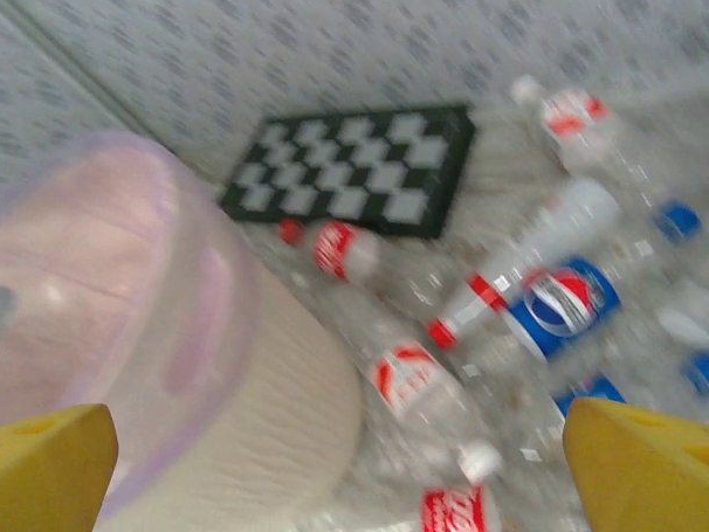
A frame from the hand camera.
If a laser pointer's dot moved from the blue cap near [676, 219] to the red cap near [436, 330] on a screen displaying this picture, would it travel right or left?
Left.
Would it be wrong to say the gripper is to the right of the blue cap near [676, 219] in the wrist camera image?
Yes.
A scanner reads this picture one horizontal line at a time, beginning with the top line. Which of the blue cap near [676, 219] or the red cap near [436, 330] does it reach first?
The blue cap.
